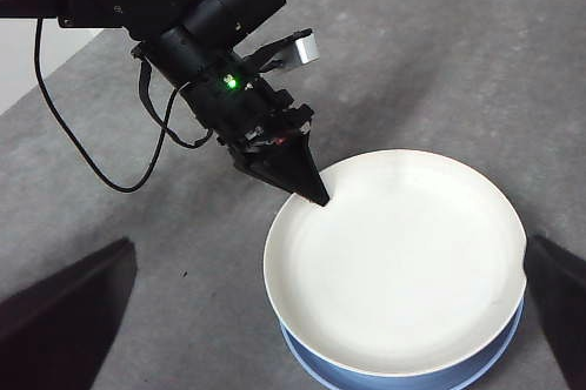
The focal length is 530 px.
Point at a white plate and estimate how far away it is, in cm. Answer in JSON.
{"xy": [394, 280], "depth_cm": 42.2}
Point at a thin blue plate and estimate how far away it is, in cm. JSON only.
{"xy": [371, 389], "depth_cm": 37.3}
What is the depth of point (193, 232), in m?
0.545
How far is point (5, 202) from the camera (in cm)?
65.5
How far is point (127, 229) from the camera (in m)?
0.572
